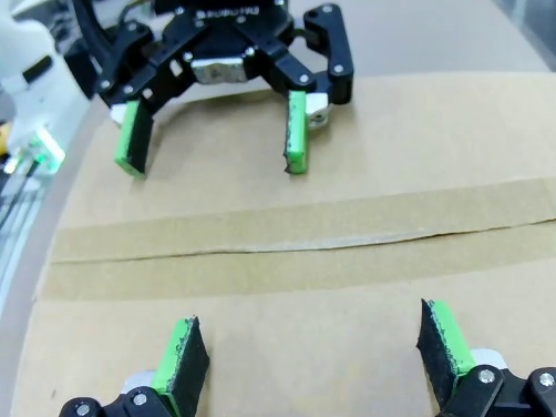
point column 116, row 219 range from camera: 8.2 in
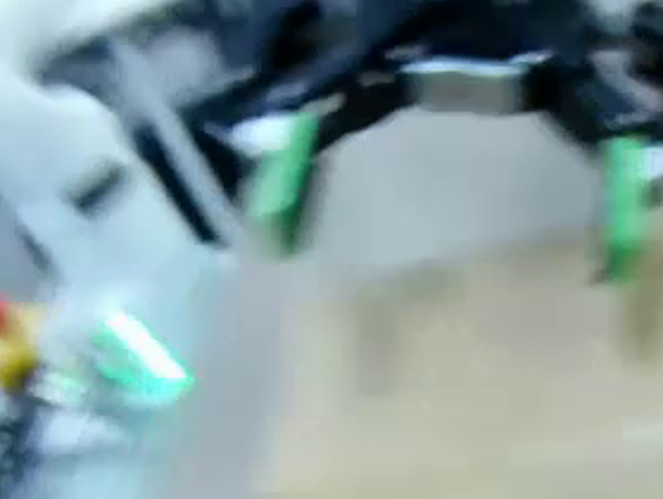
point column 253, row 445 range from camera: 17.5 in
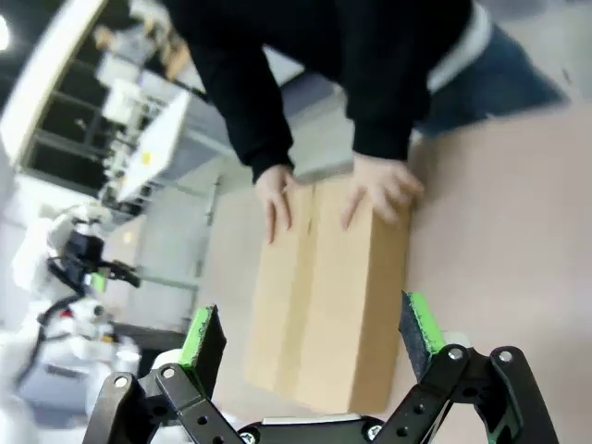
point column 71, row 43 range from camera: 147.3 in
